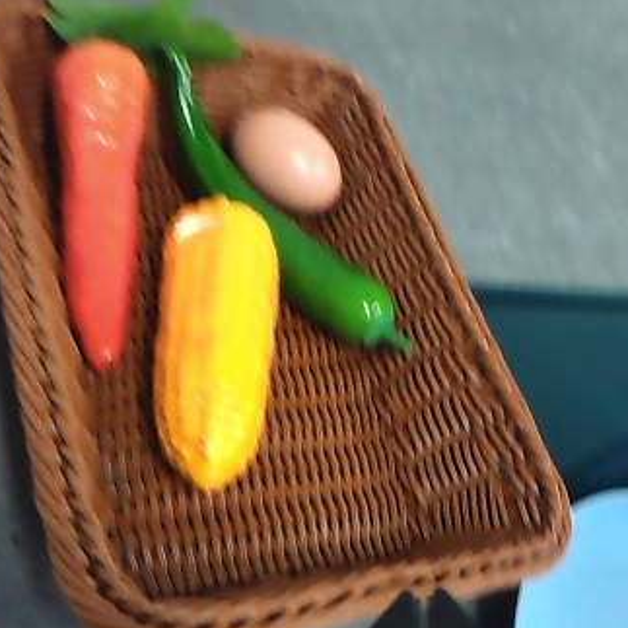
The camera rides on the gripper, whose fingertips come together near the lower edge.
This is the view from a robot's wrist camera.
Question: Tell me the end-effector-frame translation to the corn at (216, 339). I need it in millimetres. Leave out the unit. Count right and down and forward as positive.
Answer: [-78, 22, 210]

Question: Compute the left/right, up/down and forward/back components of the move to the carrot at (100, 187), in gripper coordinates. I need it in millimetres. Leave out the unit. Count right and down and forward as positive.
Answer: [-131, -27, 257]

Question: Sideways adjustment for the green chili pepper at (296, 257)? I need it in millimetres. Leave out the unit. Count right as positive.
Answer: -59

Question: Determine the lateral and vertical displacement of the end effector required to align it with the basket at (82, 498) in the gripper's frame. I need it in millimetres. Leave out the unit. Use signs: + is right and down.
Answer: [-104, 49]

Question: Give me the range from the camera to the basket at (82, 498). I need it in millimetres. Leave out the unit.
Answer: 266

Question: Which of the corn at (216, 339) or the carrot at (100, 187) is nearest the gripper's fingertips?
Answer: corn

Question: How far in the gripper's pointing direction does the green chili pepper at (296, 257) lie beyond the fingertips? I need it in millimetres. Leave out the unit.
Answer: 293

